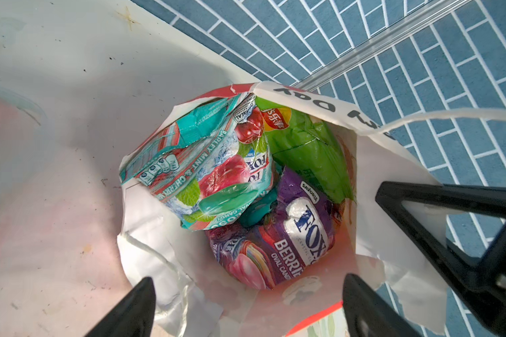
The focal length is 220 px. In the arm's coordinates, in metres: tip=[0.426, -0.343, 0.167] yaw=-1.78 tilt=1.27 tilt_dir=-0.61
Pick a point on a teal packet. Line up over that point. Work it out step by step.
Teal packet: at (210, 162)
Spot straight below the gripper: (89, 304)
Gap right in the picture ~ 0.008 m
Gap up in the picture ~ 0.077 m
Picture right, in the arm's axes = (cos(yaw), sin(yaw)) = (cos(-1.78), sin(-1.78)) = (-0.208, -0.978)
Picture up, in the arm's axes = (-sin(yaw), cos(yaw)) = (0.978, -0.208)
Move = gap right * picture right + gap up * picture up = 0.008 * (-0.208, -0.978) + 0.077 * (0.978, -0.208) = (0.074, -0.024) m
Goal = tip + move = (0.426, -0.343) + (0.074, -0.024) = (0.500, -0.367) m
Distance to move = sqrt(0.074**2 + (-0.024)**2) = 0.078 m
Lined up before moving (within 0.02 m)? 0.078 >= 0.02, so no
